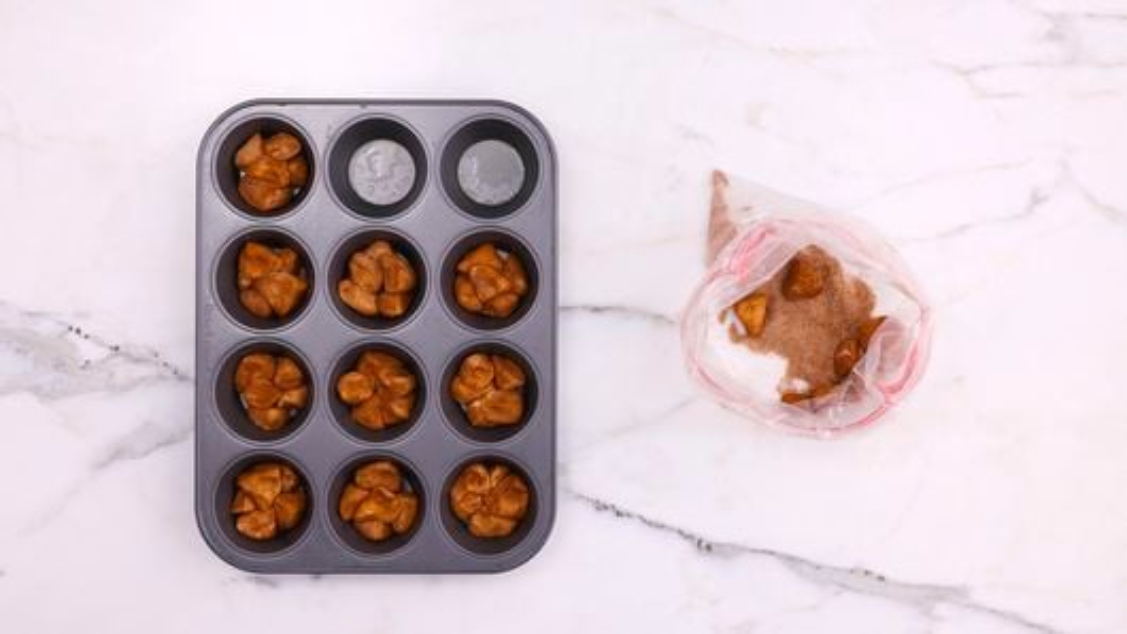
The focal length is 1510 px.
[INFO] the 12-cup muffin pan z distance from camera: 106.3 cm
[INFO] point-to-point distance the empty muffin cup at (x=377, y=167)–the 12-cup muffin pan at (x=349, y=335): 13.3 cm
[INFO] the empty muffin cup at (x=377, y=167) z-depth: 111.2 cm
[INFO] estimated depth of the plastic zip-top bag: 111.4 cm
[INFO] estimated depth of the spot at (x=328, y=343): 106.3 cm
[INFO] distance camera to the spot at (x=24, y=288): 112.6 cm
